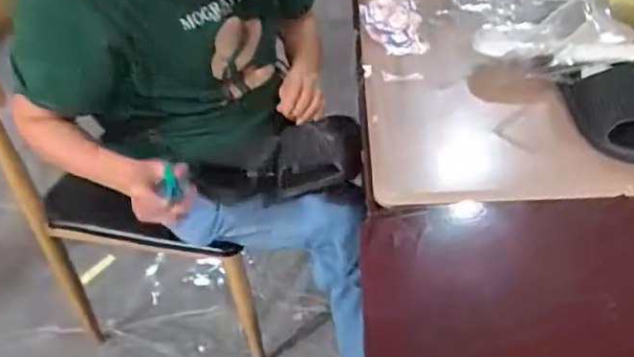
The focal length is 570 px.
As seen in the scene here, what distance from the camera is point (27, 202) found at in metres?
1.199

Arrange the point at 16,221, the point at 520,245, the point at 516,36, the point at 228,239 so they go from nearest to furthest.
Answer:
the point at 520,245, the point at 516,36, the point at 228,239, the point at 16,221

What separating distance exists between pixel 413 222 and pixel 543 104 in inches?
11.87

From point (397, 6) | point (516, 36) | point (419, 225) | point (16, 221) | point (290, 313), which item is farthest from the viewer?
point (16, 221)

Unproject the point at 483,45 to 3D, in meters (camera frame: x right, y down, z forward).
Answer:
(0.245, -0.195, 0.829)

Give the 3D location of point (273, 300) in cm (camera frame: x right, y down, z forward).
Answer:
(-10.9, 31.8, 151.4)

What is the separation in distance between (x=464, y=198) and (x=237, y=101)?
19.63 inches

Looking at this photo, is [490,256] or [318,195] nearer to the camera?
[490,256]

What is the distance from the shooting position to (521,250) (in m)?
0.718

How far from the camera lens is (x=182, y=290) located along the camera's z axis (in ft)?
5.070

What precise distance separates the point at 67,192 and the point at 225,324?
1.661ft

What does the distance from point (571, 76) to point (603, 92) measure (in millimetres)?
48

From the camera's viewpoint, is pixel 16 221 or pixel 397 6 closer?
pixel 397 6

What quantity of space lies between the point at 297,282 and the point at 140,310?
1.316 ft

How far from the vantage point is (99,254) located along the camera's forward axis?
162.7 centimetres

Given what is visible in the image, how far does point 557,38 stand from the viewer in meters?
0.793

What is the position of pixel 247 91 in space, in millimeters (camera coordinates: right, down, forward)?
(-109, -142, 1005)

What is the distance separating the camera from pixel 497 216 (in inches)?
27.87

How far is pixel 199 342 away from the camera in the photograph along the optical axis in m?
1.444

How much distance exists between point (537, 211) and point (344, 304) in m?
0.492

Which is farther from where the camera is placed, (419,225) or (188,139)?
(188,139)

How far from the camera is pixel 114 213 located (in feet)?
3.813

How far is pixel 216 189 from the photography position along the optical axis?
863mm
